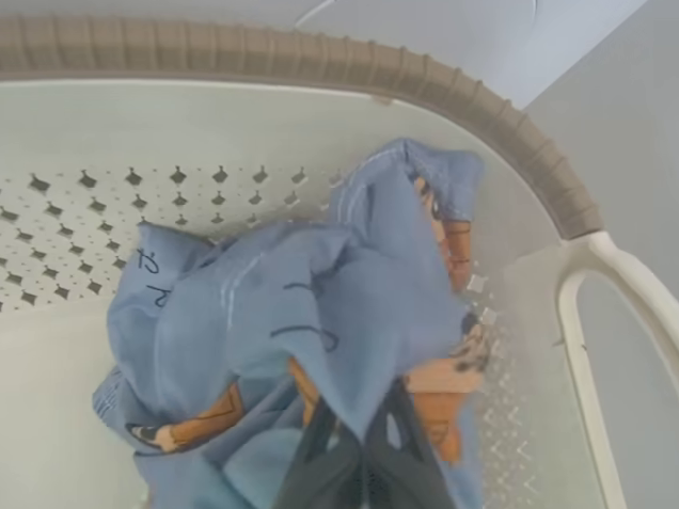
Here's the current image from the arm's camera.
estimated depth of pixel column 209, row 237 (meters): 0.171
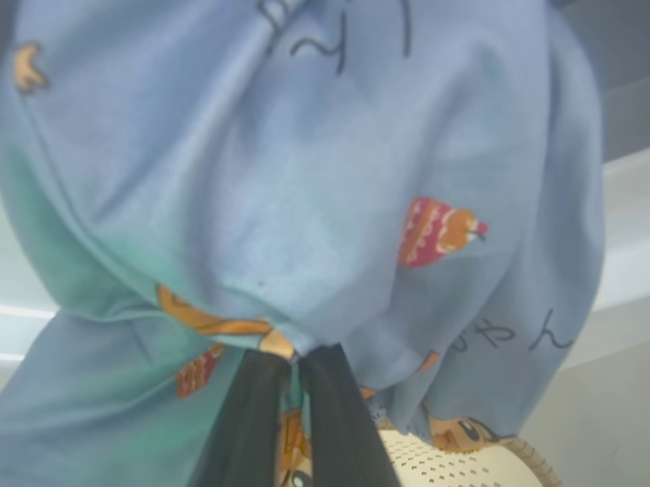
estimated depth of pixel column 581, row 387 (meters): 0.399
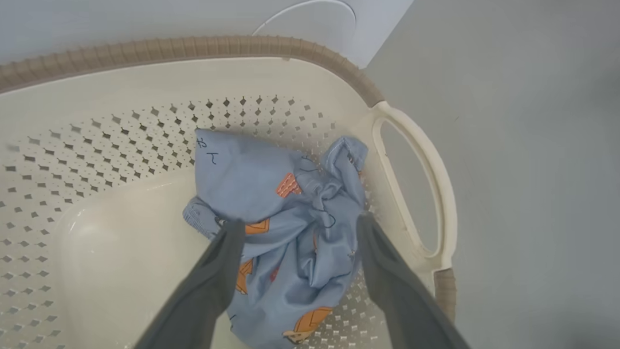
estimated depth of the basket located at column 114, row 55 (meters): 0.157
